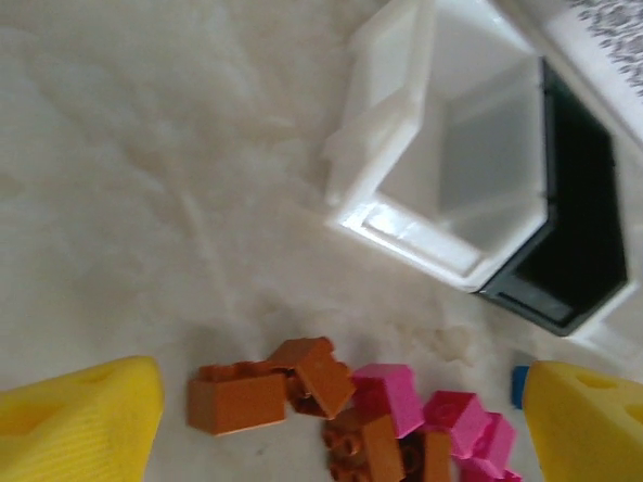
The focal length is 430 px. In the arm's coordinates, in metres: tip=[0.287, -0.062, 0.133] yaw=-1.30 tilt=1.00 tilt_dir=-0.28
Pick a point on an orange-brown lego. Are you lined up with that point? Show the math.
Orange-brown lego: at (242, 395)
Going straight down, the gripper lands at: (165, 377)
Error right in the image ≈ 0.021 m
Error up in the image ≈ -0.006 m
Image right, in the arm's axes = (cos(yaw), sin(yaw)) = (cos(-1.30), sin(-1.30)) = (0.267, -0.964)
Image up, in the arm's axes = (-sin(yaw), cos(yaw)) = (0.964, 0.267)
Move = error right × image right + error up × image up = 0.021 × (0.267, -0.964) + (-0.006) × (0.964, 0.267) = (0.000, -0.022) m
New position = tip + move = (0.287, -0.062) + (0.000, -0.022) = (0.287, -0.084) m
Length of the move = √(0.000² + (-0.022)²) = 0.022 m
Lined up (within 0.02 m)? 0.022 ≥ 0.02, so no
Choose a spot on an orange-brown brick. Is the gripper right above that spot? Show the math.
Orange-brown brick: at (362, 443)
Going straight down, the gripper lands at: (165, 377)
Error right in the image ≈ 0.086 m
Error up in the image ≈ -0.028 m
Image right, in the arm's axes = (cos(yaw), sin(yaw)) = (cos(-1.30), sin(-1.30)) = (0.267, -0.964)
Image up, in the arm's axes = (-sin(yaw), cos(yaw)) = (0.964, 0.267)
Move = error right × image right + error up × image up = 0.086 × (0.267, -0.964) + (-0.028) × (0.964, 0.267) = (-0.004, -0.090) m
New position = tip + move = (0.287, -0.062) + (-0.004, -0.090) = (0.283, -0.152) m
Length of the move = √((-0.004)² + (-0.090)²) = 0.090 m
Lined up (within 0.02 m)? 0.090 ≥ 0.02, so no
